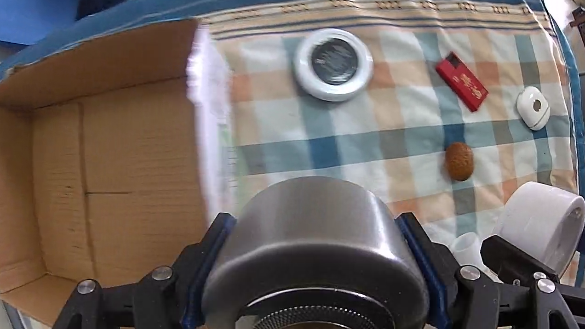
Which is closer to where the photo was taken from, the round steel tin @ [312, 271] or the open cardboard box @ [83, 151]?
the round steel tin
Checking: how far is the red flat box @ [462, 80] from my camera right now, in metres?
0.279 m
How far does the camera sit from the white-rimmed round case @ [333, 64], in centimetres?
27.5 cm
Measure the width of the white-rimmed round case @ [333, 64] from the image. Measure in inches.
3.1 in
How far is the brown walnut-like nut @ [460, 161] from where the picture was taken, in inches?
10.5 in
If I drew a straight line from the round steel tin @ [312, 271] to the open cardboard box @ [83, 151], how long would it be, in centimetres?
33.1 cm
